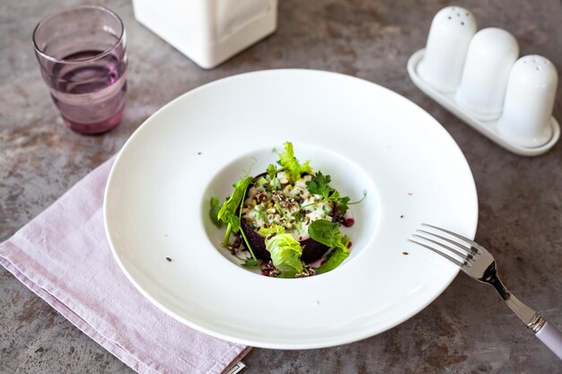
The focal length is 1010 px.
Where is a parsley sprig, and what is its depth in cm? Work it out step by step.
Location: (329, 192)
Edges: (306, 182), (358, 203)
Apparent size = √((358 - 306)² + (203 - 182)²) = 56 px
Real size ≈ 4.1 cm
Distance from the camera = focal length × real size / apparent size = 1010 × 4.1 / 56 = 73.9 cm
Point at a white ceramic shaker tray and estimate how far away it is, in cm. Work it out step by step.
Location: (470, 118)
Edges: (408, 72), (542, 152)
Apparent size = √((542 - 408)² + (152 - 72)²) = 156 px
Real size ≈ 13.2 cm
Distance from the camera = focal length × real size / apparent size = 1010 × 13.2 / 156 = 85.5 cm
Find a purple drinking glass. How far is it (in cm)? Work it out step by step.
Location: (84, 66)
Edges: (72, 8), (98, 133)
Apparent size = √((98 - 72)² + (133 - 8)²) = 128 px
Real size ≈ 10.4 cm
Distance from the camera = focal length × real size / apparent size = 1010 × 10.4 / 128 = 82.1 cm
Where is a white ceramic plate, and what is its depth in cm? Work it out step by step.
Location: (333, 148)
Edges: (104, 210), (476, 199)
Apparent size = √((476 - 104)² + (210 - 199)²) = 372 px
Real size ≈ 26.9 cm
Distance from the camera = focal length × real size / apparent size = 1010 × 26.9 / 372 = 73.0 cm
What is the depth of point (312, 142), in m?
0.776
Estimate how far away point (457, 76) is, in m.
0.858
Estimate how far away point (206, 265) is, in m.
0.695
